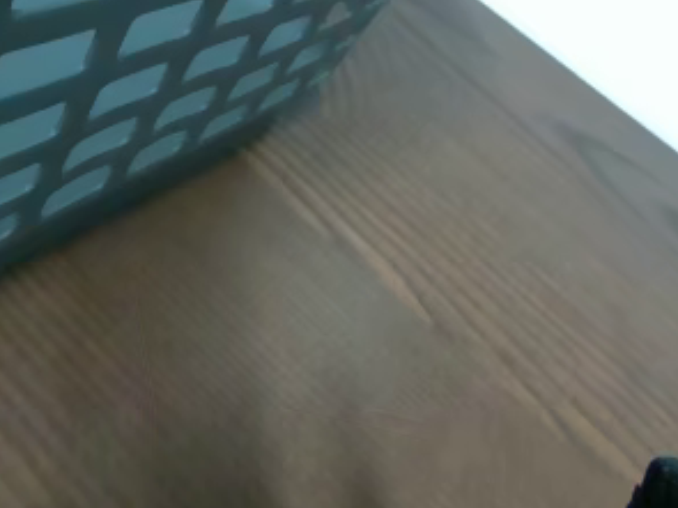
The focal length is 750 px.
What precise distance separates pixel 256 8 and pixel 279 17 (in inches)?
0.64

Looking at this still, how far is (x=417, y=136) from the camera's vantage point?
429mm

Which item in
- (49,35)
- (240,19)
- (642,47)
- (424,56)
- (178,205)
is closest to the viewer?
(49,35)

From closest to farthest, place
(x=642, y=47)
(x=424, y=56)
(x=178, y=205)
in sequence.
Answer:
(x=178, y=205) → (x=424, y=56) → (x=642, y=47)

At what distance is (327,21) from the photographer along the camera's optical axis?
0.900ft

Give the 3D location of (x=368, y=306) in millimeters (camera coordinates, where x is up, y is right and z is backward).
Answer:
(-23, 12, -325)

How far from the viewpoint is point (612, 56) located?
1.921 feet

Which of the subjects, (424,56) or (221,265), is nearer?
(221,265)

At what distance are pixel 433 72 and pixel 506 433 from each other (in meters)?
0.258

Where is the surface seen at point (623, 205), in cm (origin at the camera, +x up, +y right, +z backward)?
(3.2, 18.3, -49.4)

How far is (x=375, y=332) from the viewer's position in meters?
0.317

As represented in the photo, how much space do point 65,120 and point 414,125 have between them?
0.283 metres

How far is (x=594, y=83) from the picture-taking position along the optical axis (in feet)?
1.975

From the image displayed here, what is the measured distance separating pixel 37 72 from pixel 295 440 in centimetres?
15.8

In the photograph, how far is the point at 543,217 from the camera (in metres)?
0.437

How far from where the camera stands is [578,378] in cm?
36.2

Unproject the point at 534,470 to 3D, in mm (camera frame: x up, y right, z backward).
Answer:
(-88, 79, -312)

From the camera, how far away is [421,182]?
40.2 cm

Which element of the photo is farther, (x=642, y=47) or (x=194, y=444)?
(x=642, y=47)

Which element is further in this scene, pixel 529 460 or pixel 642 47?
pixel 642 47

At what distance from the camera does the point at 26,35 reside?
0.137m

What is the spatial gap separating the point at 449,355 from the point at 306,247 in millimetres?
78

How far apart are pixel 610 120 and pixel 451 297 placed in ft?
0.945
